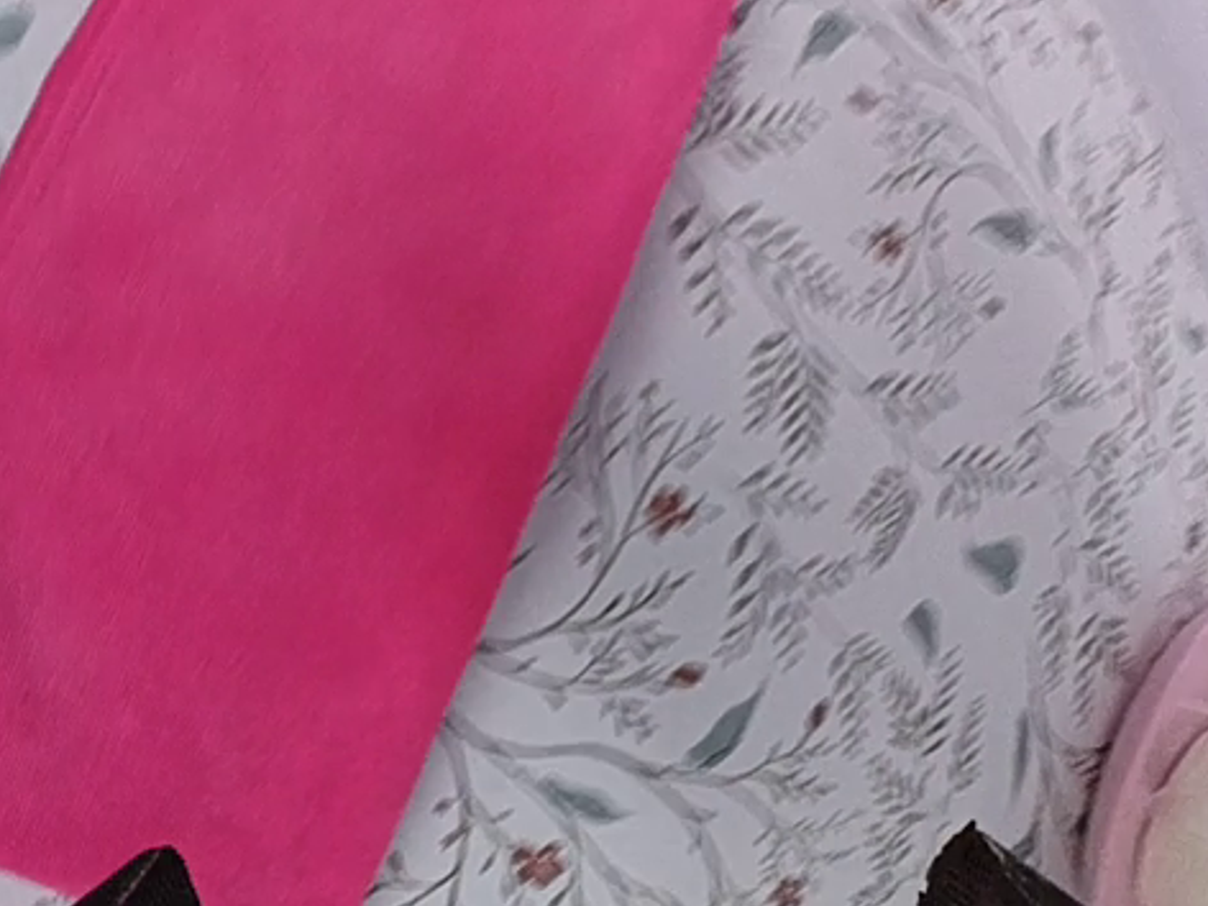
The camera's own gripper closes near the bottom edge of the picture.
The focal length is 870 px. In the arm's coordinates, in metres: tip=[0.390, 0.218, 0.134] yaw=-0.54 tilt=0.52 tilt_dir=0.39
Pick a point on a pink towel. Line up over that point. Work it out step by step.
Pink towel: at (305, 241)
Where the gripper would land: (404, 665)
Gap right in the image ~ -0.020 m
Gap up in the image ~ 0.101 m
Image right, in the arm's axes = (cos(yaw), sin(yaw)) = (cos(-0.54), sin(-0.54)) = (0.858, -0.514)
Image up, in the arm's axes = (-sin(yaw), cos(yaw)) = (0.514, 0.858)
Move = gap right * image right + gap up * image up = -0.020 * (0.858, -0.514) + 0.101 * (0.514, 0.858) = (0.035, 0.097) m
Target = tip + move = (0.390, 0.218) + (0.035, 0.097) = (0.425, 0.315) m
Distance to move = sqrt(0.035**2 + 0.097**2) = 0.103 m
Lined up to begin with (within 0.02 m)? 0.103 >= 0.02, so no
